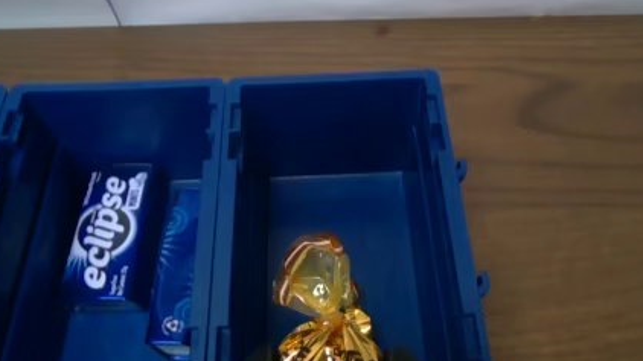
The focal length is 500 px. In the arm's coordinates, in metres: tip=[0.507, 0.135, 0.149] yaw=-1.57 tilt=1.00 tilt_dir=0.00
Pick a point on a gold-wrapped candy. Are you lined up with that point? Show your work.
Gold-wrapped candy: pixel (325, 337)
Going straight down, the gripper lands at: (343, 349)
Gap right in the image: about -0.004 m
Gap up in the image: about 0.000 m
Image right, in the arm's axes = (cos(yaw), sin(yaw)) = (cos(-1.57), sin(-1.57)) = (0.001, -1.000)
Image up, in the arm's axes = (-sin(yaw), cos(yaw)) = (1.000, 0.001)
Move = gap right * image right + gap up * image up = -0.004 * (0.001, -1.000) + 0.000 * (1.000, 0.001) = (0.000, 0.004) m
New position = tip + move = (0.507, 0.135) + (0.000, 0.004) = (0.507, 0.139) m
Distance to move = sqrt(0.000^2 + 0.004^2) = 0.004 m
Lined up (within 0.02 m)? 0.004 < 0.02, so yes
